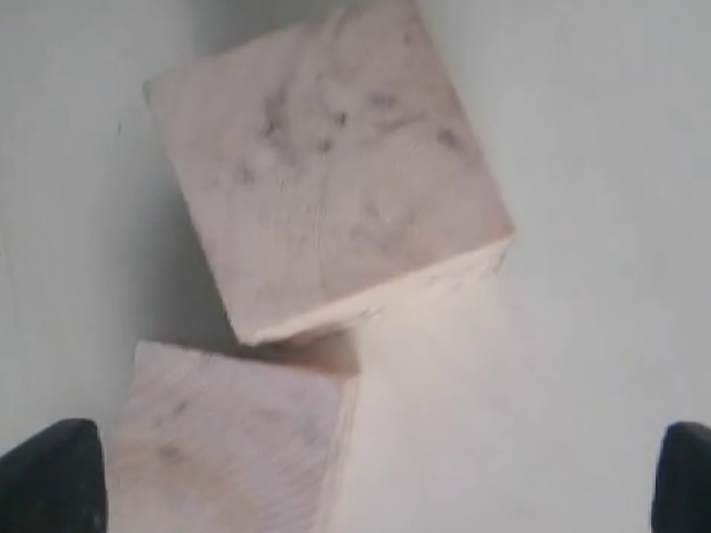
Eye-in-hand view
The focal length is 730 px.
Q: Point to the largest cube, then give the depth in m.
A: (329, 164), 0.187 meters
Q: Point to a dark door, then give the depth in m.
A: I don't see any dark door in this image.
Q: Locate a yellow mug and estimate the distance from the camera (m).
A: I can't tell, because I don't see any yellow mug.
